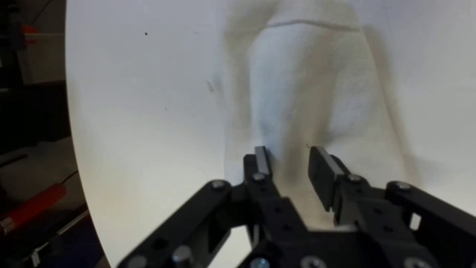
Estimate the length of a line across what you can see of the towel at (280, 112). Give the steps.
True span ≈ 11.3 cm
Endpoints: (224, 122), (382, 95)
Span in the image = sqrt((382 - 224)^2 + (122 - 95)^2) = 160 px
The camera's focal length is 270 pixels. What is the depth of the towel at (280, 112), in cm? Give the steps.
Distance from the camera = focal length * true span / span in the image = 270 * 11.3 / 160 = 19.1 cm
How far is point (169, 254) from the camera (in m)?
0.081
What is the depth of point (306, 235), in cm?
8.4
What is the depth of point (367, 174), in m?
0.185
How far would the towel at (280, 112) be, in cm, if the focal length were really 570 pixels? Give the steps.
Distance from the camera = focal length * true span / span in the image = 570 * 11.3 / 160 = 40.3 cm
